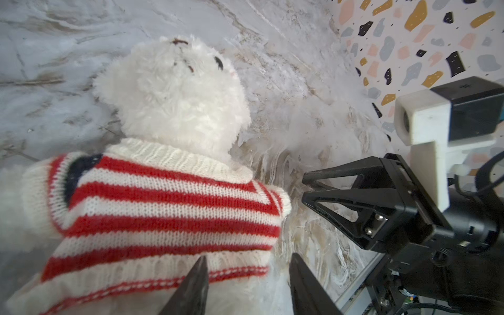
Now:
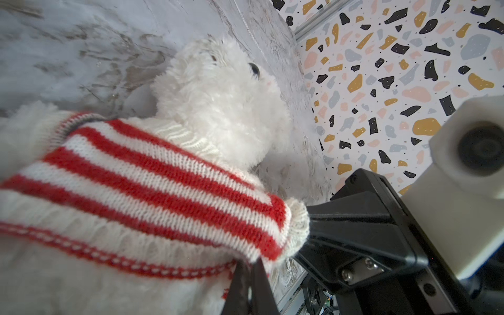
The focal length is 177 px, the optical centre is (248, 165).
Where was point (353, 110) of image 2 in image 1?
[419, 53]
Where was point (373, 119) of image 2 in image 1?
[454, 54]
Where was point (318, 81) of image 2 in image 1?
[361, 33]
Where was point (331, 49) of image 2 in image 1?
out of view
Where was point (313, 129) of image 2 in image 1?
[362, 94]
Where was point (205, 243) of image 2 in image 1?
moved
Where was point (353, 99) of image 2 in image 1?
[416, 39]
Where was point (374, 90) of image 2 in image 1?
[449, 13]
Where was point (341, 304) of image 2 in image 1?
moved
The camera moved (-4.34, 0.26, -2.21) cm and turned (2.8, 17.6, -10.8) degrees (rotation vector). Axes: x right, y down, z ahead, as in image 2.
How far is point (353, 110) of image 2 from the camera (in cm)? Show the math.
In image 1: (419, 53)
Lens distortion: small, but non-square pixels can throw off triangulation
Depth ≈ 65.8 cm
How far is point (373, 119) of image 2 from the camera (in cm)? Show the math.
In image 1: (454, 54)
Lens distortion: small, but non-square pixels can throw off triangulation
Depth ≈ 62.6 cm
